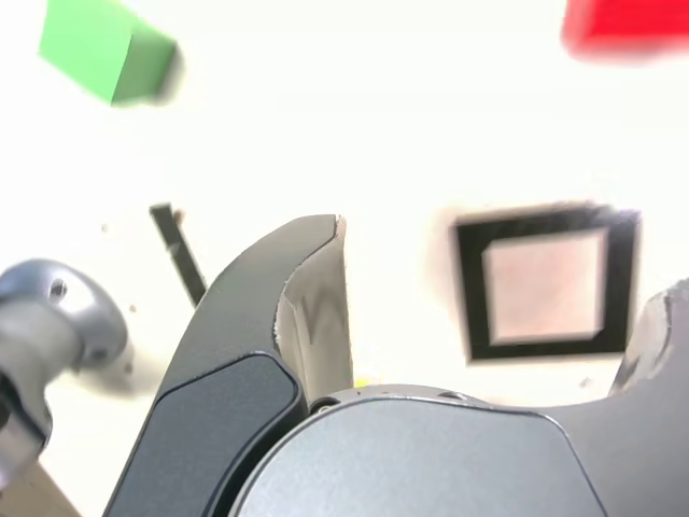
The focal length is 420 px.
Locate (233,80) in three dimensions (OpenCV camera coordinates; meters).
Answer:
(-0.059, -0.098, 0.228)

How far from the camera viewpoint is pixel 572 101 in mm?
202

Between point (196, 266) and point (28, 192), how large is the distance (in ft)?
0.424

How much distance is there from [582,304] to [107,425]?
1.403ft

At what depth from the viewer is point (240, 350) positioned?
7.5 cm

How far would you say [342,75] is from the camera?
217 mm

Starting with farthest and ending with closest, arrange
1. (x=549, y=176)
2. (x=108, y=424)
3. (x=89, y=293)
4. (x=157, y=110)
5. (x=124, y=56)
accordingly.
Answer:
(x=108, y=424)
(x=89, y=293)
(x=157, y=110)
(x=549, y=176)
(x=124, y=56)

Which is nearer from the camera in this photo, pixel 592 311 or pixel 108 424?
pixel 592 311

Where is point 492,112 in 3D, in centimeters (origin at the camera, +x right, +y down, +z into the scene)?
(7.6, -7.4, 21.1)

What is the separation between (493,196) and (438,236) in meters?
0.038

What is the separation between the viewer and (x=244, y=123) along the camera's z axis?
238 mm

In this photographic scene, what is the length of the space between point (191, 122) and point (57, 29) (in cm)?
7.3

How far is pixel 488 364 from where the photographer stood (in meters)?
0.285

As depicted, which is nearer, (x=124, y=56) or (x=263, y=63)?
(x=124, y=56)

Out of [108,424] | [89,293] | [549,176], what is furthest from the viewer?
[108,424]

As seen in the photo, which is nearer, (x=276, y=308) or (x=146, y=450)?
(x=146, y=450)

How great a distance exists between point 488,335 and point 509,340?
14 mm

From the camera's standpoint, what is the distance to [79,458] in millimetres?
445

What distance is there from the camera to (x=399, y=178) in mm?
236

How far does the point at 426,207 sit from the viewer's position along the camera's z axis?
0.241 m

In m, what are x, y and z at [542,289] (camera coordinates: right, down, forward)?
(0.120, 0.018, 0.251)

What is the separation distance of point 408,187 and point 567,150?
8.3cm

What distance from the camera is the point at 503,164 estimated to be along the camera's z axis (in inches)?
8.74
